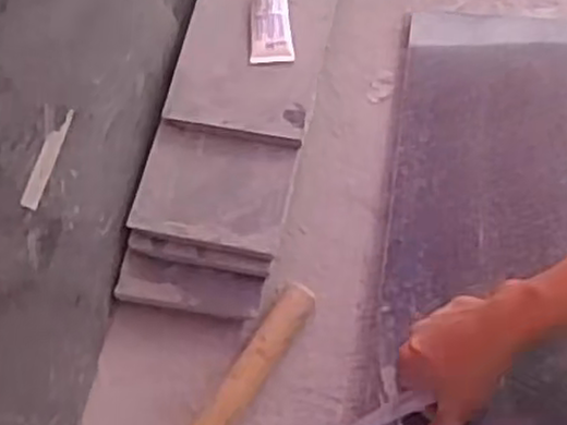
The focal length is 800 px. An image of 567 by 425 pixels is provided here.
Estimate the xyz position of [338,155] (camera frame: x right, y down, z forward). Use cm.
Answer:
(6.0, -6.3, 86.9)

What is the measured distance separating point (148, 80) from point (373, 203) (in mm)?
266

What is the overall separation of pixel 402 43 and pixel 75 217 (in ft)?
1.467

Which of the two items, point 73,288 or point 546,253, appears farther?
point 546,253

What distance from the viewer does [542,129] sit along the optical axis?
846 mm

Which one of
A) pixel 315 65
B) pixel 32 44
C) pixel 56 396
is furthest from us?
pixel 315 65

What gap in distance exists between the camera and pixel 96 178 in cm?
71.9

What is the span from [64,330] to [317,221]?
288 mm

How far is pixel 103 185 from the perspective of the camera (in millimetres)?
734

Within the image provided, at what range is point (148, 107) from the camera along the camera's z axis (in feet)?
2.667

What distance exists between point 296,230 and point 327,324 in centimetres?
11.0

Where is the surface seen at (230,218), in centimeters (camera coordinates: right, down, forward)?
(-5.2, 0.6, 78.0)

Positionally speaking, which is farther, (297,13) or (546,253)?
(297,13)

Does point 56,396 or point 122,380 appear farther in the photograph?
point 122,380

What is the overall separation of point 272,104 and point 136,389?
31.6cm

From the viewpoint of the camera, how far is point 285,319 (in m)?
0.771

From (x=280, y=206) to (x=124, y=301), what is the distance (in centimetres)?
19.0

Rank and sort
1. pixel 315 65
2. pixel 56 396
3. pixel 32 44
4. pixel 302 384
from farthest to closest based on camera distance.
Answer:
pixel 315 65 > pixel 302 384 > pixel 56 396 > pixel 32 44

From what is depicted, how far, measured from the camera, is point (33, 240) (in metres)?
0.610

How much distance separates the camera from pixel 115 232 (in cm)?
77.5

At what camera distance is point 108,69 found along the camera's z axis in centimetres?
71.8

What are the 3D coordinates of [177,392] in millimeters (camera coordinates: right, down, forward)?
(-104, 176, 794)

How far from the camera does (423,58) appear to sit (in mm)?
886
